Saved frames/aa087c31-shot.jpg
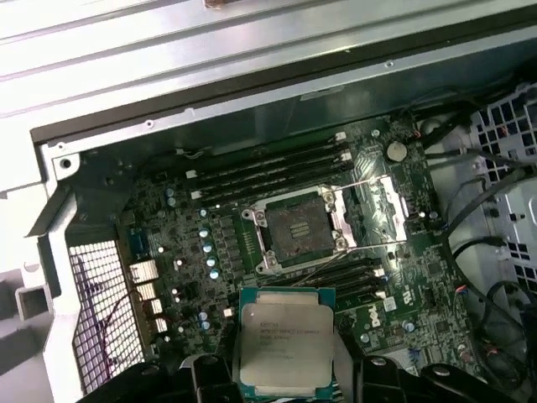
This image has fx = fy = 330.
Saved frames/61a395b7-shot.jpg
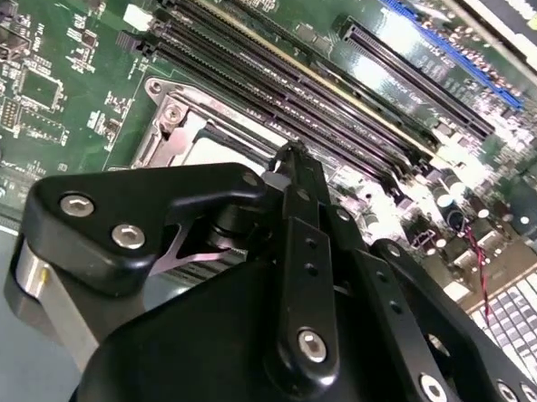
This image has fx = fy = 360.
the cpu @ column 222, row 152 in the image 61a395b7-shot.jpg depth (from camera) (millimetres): 179
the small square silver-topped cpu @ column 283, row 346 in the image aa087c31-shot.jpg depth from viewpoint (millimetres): 153
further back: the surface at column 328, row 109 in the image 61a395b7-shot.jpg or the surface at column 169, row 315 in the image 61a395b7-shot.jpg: surface at column 328, row 109 in the image 61a395b7-shot.jpg
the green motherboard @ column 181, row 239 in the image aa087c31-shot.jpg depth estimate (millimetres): 329
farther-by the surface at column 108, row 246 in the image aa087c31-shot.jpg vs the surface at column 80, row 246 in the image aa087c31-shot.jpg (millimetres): 44
